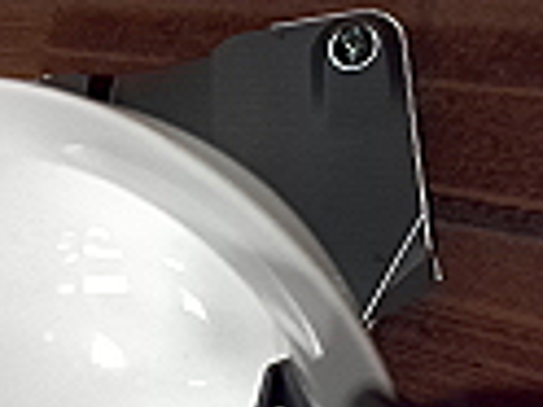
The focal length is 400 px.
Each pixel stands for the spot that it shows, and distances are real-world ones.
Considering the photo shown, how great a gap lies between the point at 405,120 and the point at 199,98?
263mm

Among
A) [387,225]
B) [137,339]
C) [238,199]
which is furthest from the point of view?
[387,225]

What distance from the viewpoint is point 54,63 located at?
0.834 m

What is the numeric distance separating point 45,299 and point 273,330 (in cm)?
8.5

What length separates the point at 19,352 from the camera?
14.7 centimetres

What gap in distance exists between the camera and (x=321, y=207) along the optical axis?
0.426 meters

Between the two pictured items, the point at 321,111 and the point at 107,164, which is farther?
the point at 321,111

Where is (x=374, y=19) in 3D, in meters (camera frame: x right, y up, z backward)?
(0.119, 0.214, -0.464)

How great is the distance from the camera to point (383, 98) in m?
0.432

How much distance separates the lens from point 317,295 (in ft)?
0.362

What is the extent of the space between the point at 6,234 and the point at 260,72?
0.385 m

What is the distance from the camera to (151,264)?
142 mm

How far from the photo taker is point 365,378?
10.5 cm

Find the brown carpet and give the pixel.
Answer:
(527,164)

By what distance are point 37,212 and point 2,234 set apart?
16 mm

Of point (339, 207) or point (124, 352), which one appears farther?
point (339, 207)

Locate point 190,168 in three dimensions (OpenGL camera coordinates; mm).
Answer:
(-22, 10, -109)

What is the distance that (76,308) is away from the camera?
0.474 feet
